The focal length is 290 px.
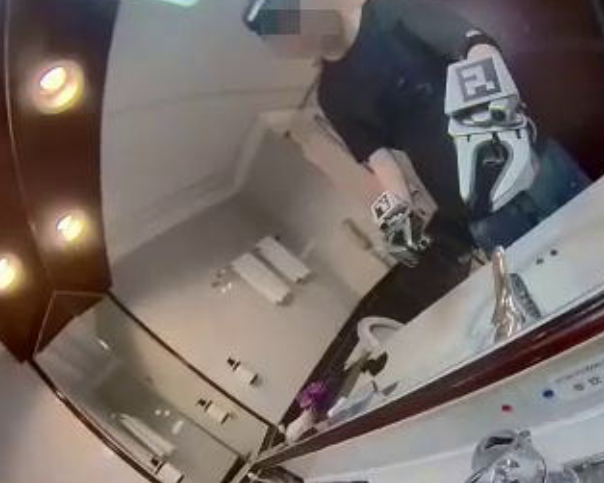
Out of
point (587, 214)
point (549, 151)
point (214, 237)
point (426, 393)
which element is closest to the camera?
point (426, 393)

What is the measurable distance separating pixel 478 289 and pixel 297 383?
1109mm

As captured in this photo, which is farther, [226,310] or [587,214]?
[226,310]

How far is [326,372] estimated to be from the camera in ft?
4.828

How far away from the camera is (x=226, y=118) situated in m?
1.722

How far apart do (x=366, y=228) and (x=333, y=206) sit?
0.798 feet

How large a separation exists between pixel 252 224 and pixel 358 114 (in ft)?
4.185

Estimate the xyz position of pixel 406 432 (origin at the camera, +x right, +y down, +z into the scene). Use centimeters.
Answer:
(13.3, 25.9, 31.8)

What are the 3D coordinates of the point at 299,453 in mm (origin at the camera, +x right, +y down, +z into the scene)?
(-36, 460, 541)

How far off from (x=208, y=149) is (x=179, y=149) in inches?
7.80

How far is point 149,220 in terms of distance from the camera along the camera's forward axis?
5.666 feet

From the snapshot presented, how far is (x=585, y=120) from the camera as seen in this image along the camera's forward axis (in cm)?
63.5

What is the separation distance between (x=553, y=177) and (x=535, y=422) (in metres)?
0.704

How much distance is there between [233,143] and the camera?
191.1 cm

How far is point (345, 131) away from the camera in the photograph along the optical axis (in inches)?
36.61

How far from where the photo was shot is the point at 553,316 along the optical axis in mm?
166

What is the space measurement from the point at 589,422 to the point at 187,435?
1.564 m

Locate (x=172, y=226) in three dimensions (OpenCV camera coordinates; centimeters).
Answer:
(-76.4, -11.4, 180.1)

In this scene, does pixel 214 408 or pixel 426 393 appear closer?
pixel 426 393

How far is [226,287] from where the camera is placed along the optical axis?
1.643 meters

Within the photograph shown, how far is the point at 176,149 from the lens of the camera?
63.38 inches

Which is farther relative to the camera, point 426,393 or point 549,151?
point 549,151

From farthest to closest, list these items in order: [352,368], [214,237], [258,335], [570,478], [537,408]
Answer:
[214,237]
[258,335]
[352,368]
[537,408]
[570,478]
